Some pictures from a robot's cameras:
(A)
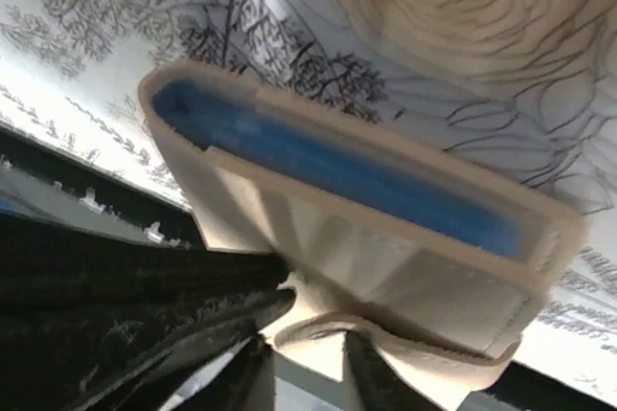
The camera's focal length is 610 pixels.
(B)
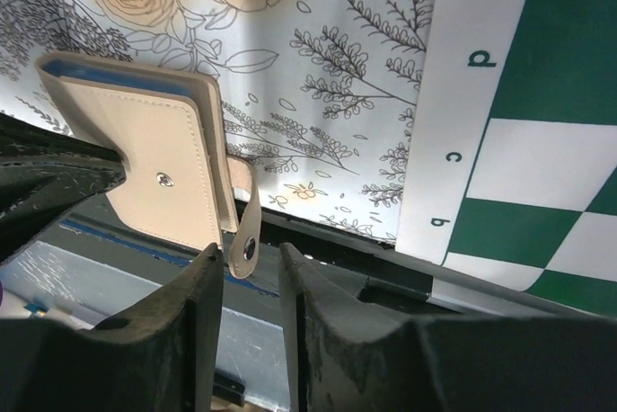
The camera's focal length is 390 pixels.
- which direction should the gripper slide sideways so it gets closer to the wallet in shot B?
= left
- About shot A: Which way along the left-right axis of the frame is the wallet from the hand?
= right
